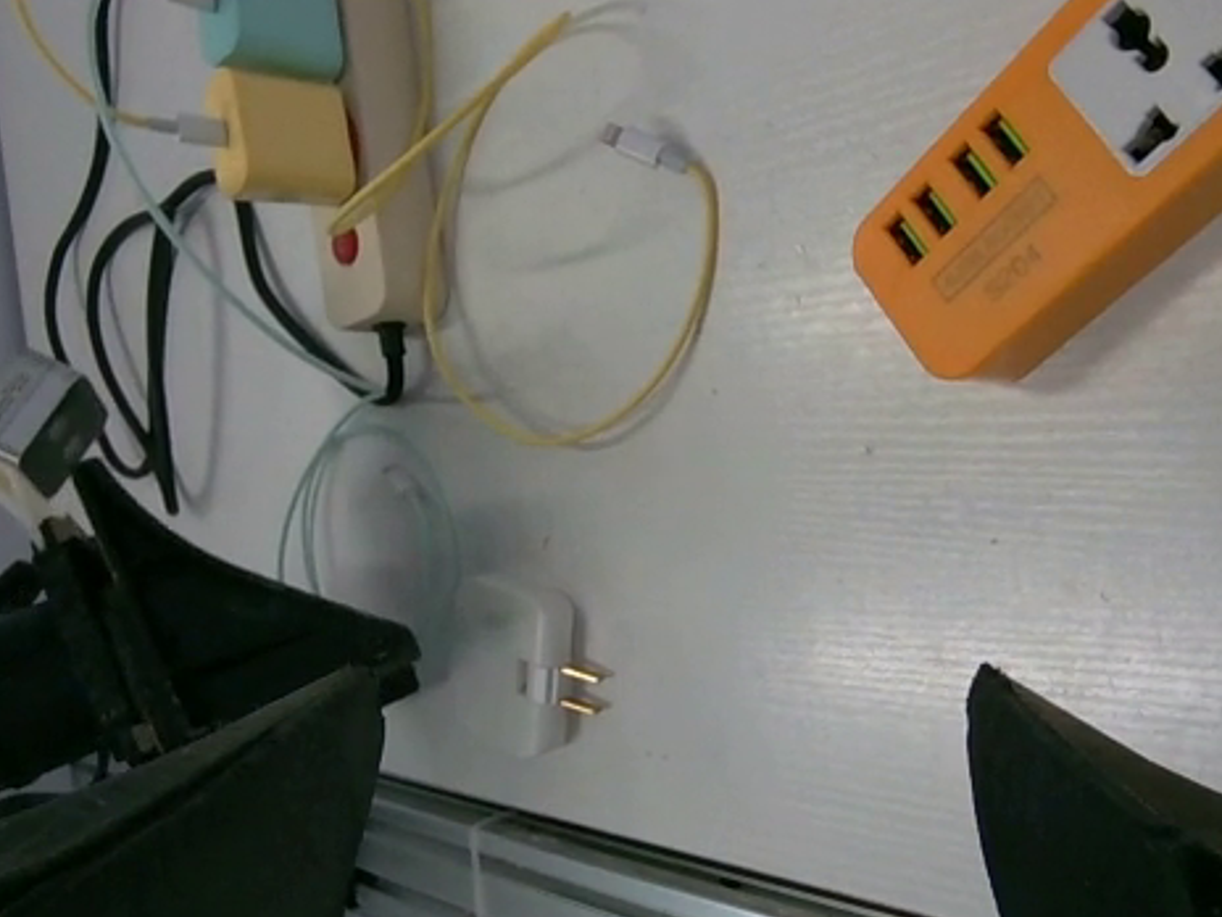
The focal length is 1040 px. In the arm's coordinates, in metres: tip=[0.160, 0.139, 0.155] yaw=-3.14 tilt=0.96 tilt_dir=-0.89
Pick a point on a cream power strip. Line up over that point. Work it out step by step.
Cream power strip: at (377, 262)
Where the gripper would land: (1084, 561)
Offset right in the image ≈ -0.266 m
Offset up in the image ≈ 0.087 m
Image right, in the arm's axes = (cos(yaw), sin(yaw)) = (cos(-3.14), sin(-3.14)) = (-1.000, -0.002)
Image up, in the arm's axes = (-sin(yaw), cos(yaw)) = (0.002, -1.000)
Move = offset right × image right + offset up × image up = -0.266 × (-1.000, -0.002) + 0.087 × (0.002, -1.000) = (0.266, -0.086) m
Goal = tip + move = (0.160, 0.139) + (0.266, -0.086) = (0.426, 0.053) m
Length of the move = √(0.266² + (-0.086)²) = 0.280 m
Already lined up (within 0.02 m)? 0.280 ≥ 0.02, so no
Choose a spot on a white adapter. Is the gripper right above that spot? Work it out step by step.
White adapter: at (517, 670)
Where the gripper would land: (1084, 561)
Offset right in the image ≈ -0.204 m
Offset up in the image ≈ -0.064 m
Image right, in the arm's axes = (cos(yaw), sin(yaw)) = (cos(-3.14), sin(-3.14)) = (-1.000, -0.002)
Image up, in the arm's axes = (-sin(yaw), cos(yaw)) = (0.002, -1.000)
Move = offset right × image right + offset up × image up = -0.204 × (-1.000, -0.002) + (-0.064) × (0.002, -1.000) = (0.204, 0.064) m
Goal = tip + move = (0.160, 0.139) + (0.204, 0.064) = (0.364, 0.203) m
Length of the move = √(0.204² + 0.064²) = 0.214 m
Lined up (within 0.02 m)? 0.214 ≥ 0.02, so no
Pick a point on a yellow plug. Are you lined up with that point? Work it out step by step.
Yellow plug: at (291, 135)
Where the gripper would land: (1084, 561)
Offset right in the image ≈ -0.276 m
Offset up in the image ≈ 0.130 m
Image right, in the arm's axes = (cos(yaw), sin(yaw)) = (cos(-3.14), sin(-3.14)) = (-1.000, -0.002)
Image up, in the arm's axes = (-sin(yaw), cos(yaw)) = (0.002, -1.000)
Move = offset right × image right + offset up × image up = -0.276 × (-1.000, -0.002) + 0.130 × (0.002, -1.000) = (0.276, -0.129) m
Goal = tip + move = (0.160, 0.139) + (0.276, -0.129) = (0.436, 0.010) m
Length of the move = √(0.276² + (-0.129)²) = 0.305 m
Lined up (within 0.02 m)? 0.305 ≥ 0.02, so no
